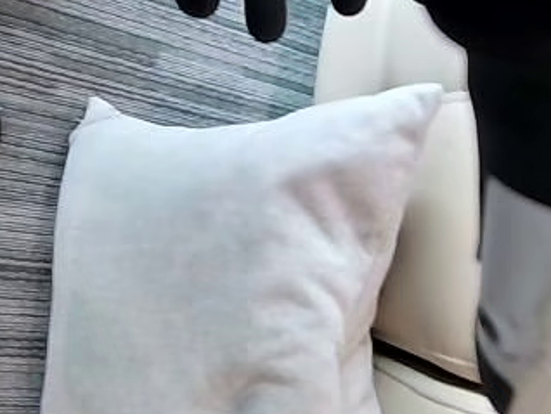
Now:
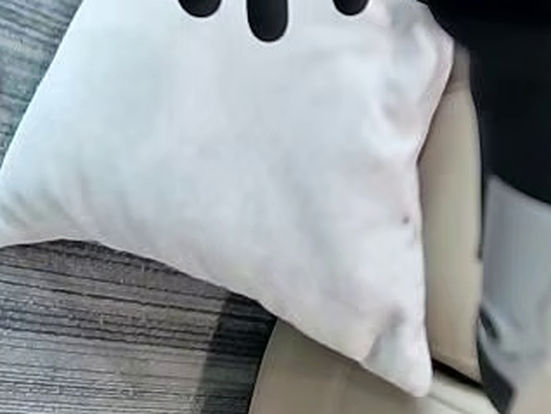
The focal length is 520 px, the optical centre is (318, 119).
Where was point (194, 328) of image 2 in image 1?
hidden
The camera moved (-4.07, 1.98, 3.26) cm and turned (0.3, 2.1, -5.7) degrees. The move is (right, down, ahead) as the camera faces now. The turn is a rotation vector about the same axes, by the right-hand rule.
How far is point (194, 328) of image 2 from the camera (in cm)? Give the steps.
Match in image 1: hidden, so can't triangulate
Depth by eye ≈ 55.3 cm
